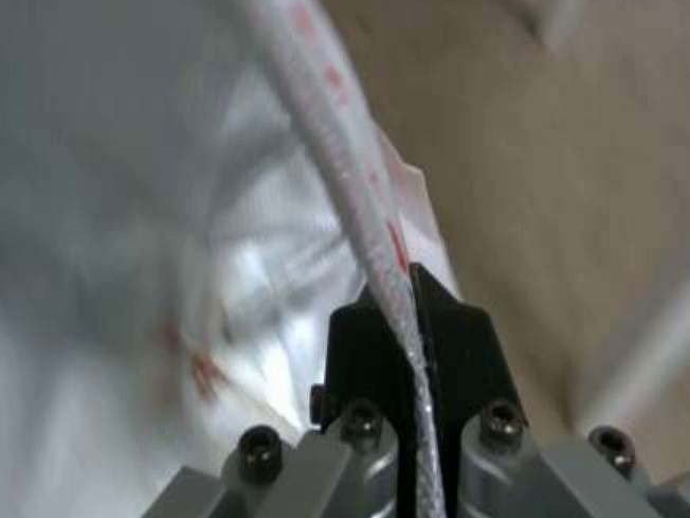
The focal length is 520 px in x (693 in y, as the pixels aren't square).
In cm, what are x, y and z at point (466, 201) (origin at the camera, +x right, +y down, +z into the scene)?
(13.9, -4.9, 58.9)

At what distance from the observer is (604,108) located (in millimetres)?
733

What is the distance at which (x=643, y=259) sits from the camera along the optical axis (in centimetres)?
59.4

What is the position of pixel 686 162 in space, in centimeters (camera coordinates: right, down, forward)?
(47.9, -10.1, 70.8)

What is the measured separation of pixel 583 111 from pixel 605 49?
15.8 cm

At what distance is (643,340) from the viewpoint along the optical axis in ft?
1.30

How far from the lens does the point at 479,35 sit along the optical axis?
0.77 meters

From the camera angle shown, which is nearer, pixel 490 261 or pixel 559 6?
pixel 490 261

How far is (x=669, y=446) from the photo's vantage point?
1.543 feet

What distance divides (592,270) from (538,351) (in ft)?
0.41

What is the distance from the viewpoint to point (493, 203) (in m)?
0.60

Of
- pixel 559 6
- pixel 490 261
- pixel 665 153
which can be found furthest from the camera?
pixel 559 6

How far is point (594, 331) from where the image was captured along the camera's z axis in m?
0.53

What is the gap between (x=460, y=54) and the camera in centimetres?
73.2

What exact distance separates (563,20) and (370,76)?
37.5 cm

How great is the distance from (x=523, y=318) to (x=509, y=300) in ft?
0.07

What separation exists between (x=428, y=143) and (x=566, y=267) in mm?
194

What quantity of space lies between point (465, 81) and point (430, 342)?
2.108ft

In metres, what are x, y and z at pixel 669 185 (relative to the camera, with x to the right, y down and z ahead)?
(0.433, -0.073, 0.673)

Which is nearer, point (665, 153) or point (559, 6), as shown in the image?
point (665, 153)

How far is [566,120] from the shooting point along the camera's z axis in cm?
70.3

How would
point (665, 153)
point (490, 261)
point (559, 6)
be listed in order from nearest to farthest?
point (490, 261) < point (665, 153) < point (559, 6)
